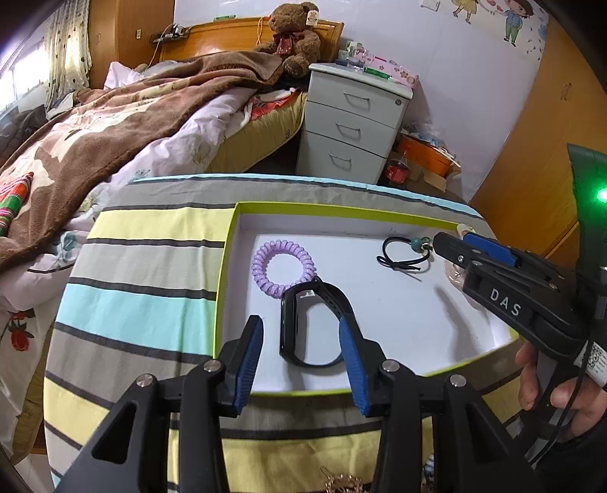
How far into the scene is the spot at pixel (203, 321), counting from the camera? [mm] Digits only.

161

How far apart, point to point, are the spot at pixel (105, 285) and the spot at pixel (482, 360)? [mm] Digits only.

375

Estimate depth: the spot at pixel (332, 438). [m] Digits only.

0.125

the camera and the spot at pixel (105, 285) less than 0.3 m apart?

Yes.

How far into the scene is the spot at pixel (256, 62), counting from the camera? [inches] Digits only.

28.1

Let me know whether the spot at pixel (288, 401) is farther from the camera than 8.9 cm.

Yes.

